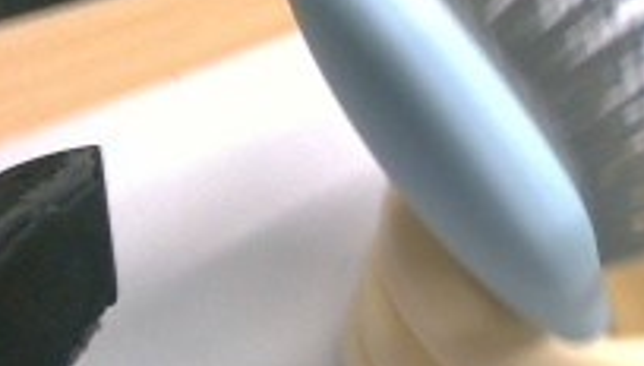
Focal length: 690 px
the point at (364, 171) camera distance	0.31 m
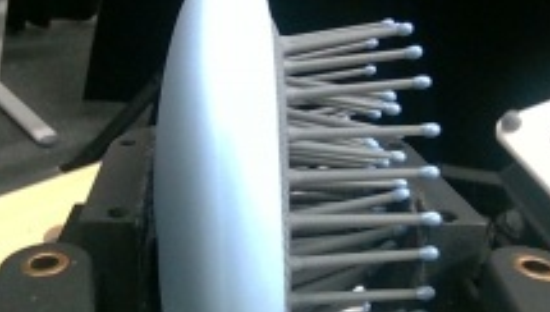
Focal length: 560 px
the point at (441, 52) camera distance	1.30 m
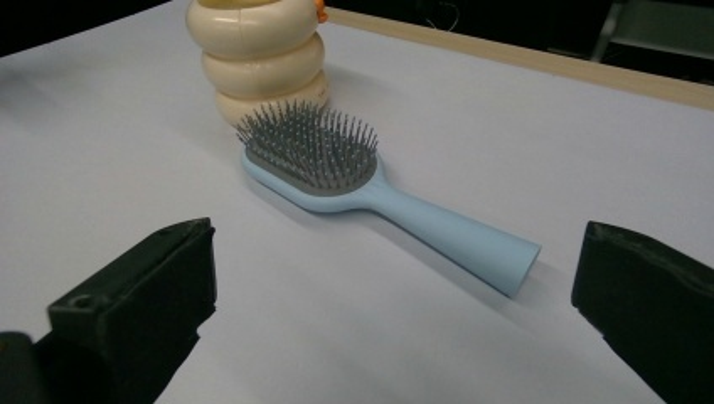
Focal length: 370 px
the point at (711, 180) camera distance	0.24 m
